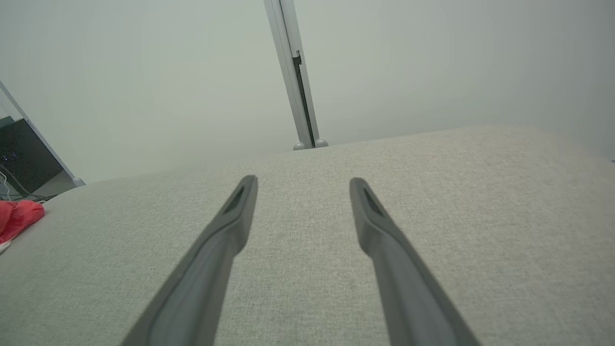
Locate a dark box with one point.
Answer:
[24,159]

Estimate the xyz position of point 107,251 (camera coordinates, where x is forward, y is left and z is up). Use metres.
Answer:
(0.292, 0.256, -0.106)

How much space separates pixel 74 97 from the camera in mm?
726

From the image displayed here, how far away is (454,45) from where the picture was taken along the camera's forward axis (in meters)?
0.548

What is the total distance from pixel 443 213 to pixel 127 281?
0.340 metres

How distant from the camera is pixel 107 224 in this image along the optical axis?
345 millimetres

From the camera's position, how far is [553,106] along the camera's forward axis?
0.579m

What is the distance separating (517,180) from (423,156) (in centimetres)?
10.8

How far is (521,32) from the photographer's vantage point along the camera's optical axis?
0.510m

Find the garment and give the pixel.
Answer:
[18, 216]

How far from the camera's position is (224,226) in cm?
7.8

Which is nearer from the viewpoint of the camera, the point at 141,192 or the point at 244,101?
the point at 141,192

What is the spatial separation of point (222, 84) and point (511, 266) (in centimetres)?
70.5

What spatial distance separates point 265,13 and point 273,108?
0.772 ft

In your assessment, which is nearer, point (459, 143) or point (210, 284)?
point (210, 284)

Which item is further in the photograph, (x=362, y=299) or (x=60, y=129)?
(x=60, y=129)

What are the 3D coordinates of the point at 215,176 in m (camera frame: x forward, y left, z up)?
(0.412, 0.161, -0.011)

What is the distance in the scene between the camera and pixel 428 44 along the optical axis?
55.6cm

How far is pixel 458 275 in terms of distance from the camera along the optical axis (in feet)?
0.604
